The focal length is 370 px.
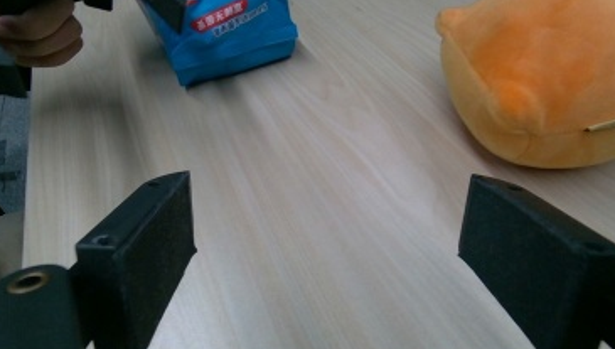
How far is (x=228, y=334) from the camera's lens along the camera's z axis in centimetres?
18.5

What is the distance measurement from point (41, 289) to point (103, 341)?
0.017 m

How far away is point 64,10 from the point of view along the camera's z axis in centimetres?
23.1

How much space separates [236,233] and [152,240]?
0.504ft

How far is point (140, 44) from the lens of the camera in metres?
0.377

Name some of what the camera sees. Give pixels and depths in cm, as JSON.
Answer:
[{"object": "pack", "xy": [229, 21], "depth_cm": 28.2}, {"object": "plush", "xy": [550, 71], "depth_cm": 18.8}]

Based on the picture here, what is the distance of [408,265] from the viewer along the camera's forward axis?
0.676 feet

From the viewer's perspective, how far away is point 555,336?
7.3 cm

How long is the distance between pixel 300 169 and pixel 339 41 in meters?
0.171

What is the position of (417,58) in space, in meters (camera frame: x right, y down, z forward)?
(0.099, -0.106, 0.336)

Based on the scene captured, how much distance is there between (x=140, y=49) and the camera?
37.0 cm

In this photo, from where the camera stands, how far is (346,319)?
0.618 feet

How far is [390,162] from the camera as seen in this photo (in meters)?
0.255

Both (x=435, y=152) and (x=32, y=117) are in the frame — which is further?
(x=32, y=117)

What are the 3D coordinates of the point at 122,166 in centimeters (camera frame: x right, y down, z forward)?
(-13.7, -0.6, 26.4)

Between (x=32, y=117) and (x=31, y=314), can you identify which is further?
(x=32, y=117)

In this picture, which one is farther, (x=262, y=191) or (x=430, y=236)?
(x=262, y=191)

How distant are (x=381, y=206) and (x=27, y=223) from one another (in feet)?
0.760
